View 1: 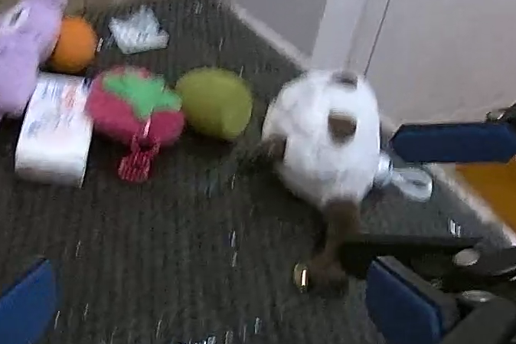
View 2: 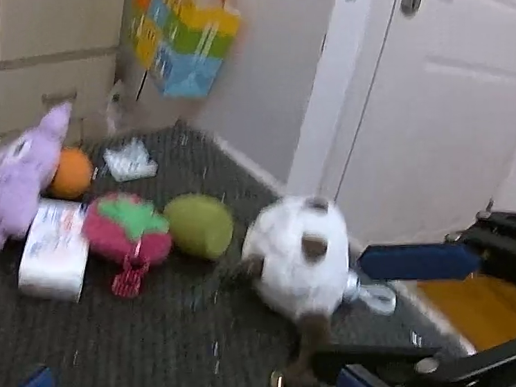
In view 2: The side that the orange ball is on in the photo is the left.
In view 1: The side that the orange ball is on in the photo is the left.
